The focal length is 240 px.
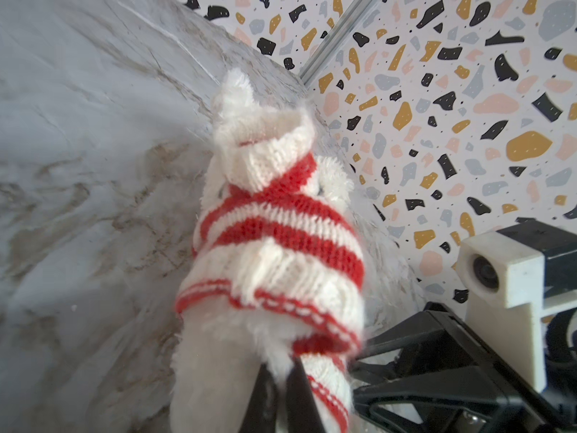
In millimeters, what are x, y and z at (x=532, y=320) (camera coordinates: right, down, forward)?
(130, 52, 133)

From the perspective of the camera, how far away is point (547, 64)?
0.51m

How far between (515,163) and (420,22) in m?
0.37

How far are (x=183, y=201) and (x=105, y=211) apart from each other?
0.208 ft

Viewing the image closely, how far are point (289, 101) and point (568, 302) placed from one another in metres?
0.53

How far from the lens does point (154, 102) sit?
26.5 cm

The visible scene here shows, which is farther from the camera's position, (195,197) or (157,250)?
(195,197)

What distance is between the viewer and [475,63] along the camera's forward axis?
56.4 centimetres

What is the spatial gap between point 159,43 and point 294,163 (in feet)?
1.13

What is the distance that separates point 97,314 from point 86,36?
0.26m

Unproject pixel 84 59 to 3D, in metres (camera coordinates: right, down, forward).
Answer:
(-0.193, -0.138, 0.229)

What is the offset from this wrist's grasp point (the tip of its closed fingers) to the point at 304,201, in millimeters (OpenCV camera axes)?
(10, -60, 2)

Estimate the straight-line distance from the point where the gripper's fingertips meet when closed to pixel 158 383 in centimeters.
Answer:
10.5

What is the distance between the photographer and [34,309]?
0.410 feet

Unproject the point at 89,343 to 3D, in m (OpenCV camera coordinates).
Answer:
(-0.116, 0.069, 0.133)

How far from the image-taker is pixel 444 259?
0.61 metres

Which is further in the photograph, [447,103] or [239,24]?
[447,103]

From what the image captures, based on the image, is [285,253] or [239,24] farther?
[239,24]

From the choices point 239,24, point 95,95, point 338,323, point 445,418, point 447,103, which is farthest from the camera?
point 447,103

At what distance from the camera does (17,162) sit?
15.3 centimetres

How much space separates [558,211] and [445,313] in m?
0.52

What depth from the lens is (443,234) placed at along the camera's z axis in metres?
0.61

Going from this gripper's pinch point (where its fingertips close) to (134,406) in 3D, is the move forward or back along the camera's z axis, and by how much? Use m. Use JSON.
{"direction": "forward", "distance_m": 0.042}

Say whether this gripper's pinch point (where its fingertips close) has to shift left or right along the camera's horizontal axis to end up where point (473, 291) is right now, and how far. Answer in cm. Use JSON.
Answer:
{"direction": "right", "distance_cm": 11.8}

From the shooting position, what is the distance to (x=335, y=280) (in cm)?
8.3

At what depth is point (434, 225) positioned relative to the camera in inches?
24.31

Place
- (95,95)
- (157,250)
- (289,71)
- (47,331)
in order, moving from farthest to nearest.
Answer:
(289,71), (95,95), (157,250), (47,331)
